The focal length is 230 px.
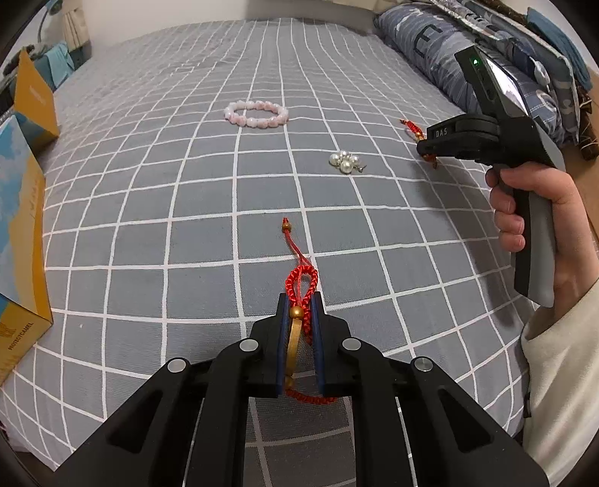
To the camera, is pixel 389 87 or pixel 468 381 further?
pixel 389 87

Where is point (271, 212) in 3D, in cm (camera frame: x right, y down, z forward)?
(-2.0, -2.2, 16.7)

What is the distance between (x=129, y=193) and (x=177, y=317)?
0.123 metres

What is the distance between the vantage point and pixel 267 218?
164mm

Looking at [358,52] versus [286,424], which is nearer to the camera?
[286,424]

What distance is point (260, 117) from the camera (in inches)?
9.71

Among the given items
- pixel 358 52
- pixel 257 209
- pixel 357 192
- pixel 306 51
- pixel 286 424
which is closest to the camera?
pixel 286 424

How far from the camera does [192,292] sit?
13.1 cm

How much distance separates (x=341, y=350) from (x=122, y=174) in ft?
0.779

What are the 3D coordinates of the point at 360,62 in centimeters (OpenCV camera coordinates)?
(18.0, -53.3, 51.8)

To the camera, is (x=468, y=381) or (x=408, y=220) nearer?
(x=468, y=381)

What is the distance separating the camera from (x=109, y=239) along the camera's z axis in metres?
0.138

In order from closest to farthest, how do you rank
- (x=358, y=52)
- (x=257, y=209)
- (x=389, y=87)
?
(x=257, y=209) < (x=389, y=87) < (x=358, y=52)

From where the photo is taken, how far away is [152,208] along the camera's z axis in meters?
0.157

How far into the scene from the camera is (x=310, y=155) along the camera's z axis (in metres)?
0.209

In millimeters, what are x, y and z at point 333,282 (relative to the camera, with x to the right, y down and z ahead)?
(21, 25, 145)

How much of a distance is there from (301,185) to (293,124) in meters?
0.104

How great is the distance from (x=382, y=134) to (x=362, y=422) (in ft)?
0.961

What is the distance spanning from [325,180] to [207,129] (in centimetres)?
14.6

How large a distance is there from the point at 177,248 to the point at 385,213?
162mm

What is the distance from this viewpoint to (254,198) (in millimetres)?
172

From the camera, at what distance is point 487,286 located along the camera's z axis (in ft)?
0.529

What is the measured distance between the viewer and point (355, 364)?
0.067 metres
